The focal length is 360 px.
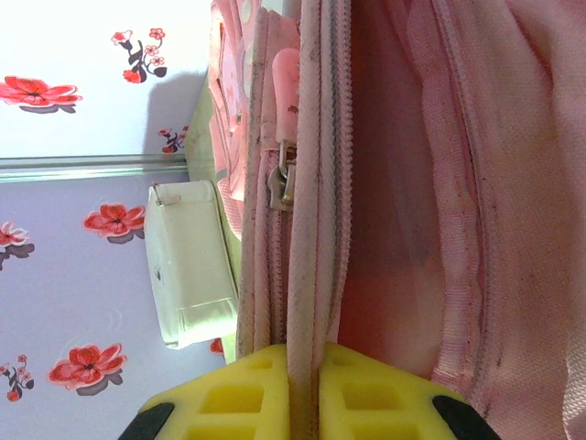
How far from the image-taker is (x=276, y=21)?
10.9 centimetres

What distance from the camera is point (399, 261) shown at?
128 millimetres

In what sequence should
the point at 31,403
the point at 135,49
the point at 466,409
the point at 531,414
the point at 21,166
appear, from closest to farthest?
1. the point at 466,409
2. the point at 531,414
3. the point at 135,49
4. the point at 31,403
5. the point at 21,166

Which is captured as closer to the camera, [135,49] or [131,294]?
[135,49]

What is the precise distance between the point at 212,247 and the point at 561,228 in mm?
490

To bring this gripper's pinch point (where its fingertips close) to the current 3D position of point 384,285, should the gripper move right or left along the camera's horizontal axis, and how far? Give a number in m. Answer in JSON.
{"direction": "right", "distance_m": 0.031}

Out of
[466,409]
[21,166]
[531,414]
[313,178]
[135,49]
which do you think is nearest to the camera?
[466,409]

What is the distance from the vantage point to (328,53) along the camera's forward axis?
0.286 feet

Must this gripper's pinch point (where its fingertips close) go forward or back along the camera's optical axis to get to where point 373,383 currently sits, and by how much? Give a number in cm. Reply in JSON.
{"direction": "back", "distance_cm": 2.3}

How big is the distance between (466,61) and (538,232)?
5.7 cm

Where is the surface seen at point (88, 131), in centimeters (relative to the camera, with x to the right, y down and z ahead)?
(-36.9, -15.8, 62.9)

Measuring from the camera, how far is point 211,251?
21.31 inches

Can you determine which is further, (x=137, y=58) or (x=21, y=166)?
(x=21, y=166)

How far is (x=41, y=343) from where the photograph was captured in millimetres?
607

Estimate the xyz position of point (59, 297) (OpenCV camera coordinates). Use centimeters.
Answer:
(-42.8, 13.9, 63.8)

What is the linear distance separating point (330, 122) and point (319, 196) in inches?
0.72

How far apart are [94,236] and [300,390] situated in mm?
734

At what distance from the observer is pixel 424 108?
11.9cm

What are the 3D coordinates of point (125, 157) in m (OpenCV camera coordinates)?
(-0.355, -0.133, 0.742)

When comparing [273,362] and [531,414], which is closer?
[273,362]

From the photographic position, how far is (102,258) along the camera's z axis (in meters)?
0.69

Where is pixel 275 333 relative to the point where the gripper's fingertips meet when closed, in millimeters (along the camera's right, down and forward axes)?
(-7, -7, 1)

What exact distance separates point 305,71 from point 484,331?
0.301ft

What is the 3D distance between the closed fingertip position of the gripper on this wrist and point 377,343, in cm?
4.7

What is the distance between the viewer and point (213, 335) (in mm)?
545

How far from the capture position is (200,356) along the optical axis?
710 millimetres

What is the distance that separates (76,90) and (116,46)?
113 mm
